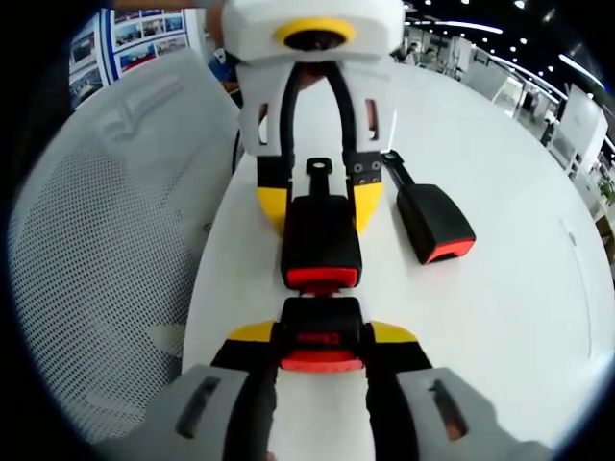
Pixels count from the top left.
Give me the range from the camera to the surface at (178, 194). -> about 17.8cm
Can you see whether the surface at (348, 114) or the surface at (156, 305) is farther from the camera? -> the surface at (156, 305)
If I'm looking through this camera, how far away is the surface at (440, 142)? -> about 25.9cm
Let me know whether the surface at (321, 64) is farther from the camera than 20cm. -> no
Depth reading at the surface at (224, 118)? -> about 24.1cm
